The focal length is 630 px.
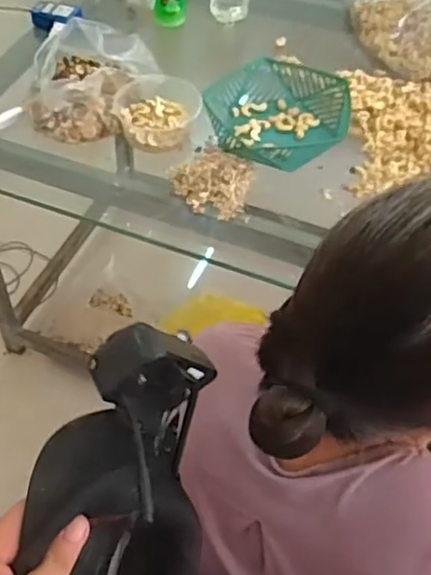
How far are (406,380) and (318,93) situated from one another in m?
0.837

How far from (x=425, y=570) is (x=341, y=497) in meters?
0.077

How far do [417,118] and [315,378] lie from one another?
0.809m

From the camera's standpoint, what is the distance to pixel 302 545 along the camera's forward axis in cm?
51.9

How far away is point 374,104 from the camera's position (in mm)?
1136

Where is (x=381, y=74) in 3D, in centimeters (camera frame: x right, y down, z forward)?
(28.1, -36.5, 121.0)

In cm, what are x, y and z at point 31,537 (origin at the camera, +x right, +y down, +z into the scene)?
(-10.2, 13.9, 32.5)

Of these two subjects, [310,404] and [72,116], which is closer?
[310,404]

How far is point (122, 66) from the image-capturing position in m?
1.112

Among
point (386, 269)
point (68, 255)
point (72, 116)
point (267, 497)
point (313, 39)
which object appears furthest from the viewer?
point (68, 255)

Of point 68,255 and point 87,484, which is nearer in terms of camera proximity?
point 87,484

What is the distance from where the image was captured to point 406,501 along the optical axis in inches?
18.82

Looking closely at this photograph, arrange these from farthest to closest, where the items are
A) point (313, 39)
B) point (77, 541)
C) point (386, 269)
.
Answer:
1. point (313, 39)
2. point (386, 269)
3. point (77, 541)

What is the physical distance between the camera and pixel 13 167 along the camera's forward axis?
1.124 m

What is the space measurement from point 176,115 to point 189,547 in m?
0.801

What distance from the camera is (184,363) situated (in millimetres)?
379

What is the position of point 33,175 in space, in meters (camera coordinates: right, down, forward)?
(-0.324, -0.197, 1.113)

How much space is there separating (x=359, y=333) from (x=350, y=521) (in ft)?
0.620

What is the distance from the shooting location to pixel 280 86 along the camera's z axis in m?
1.148

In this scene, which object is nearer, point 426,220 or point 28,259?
point 426,220

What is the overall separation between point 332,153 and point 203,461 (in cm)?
66.1

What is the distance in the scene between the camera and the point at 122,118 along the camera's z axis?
3.488 ft

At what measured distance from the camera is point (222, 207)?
3.253 ft
